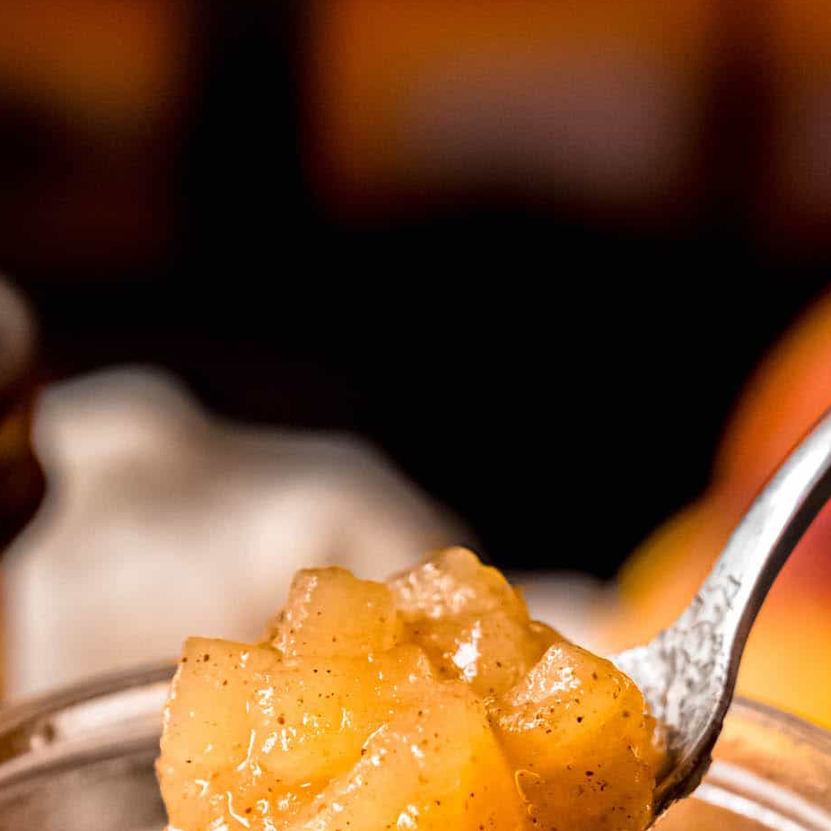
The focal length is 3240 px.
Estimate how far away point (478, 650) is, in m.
0.24
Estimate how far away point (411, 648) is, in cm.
23.3
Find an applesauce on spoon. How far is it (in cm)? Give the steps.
Location: (402, 776)
Endpoints: (170, 810), (654, 738)
Apparent span = √((654 - 170)² + (810 - 738)²) = 489 px
Physical span ≈ 3.4 cm
Distance from the camera = focal length × physical span / apparent span = 3240 × 3.4 / 489 = 22.5 cm
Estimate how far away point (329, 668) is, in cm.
22.9
